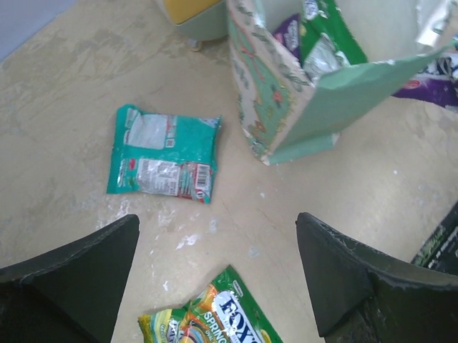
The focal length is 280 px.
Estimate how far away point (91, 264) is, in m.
0.097
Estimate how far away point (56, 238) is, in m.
0.407
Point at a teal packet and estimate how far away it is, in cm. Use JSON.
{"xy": [163, 158], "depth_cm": 39.3}
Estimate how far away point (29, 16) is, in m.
0.467
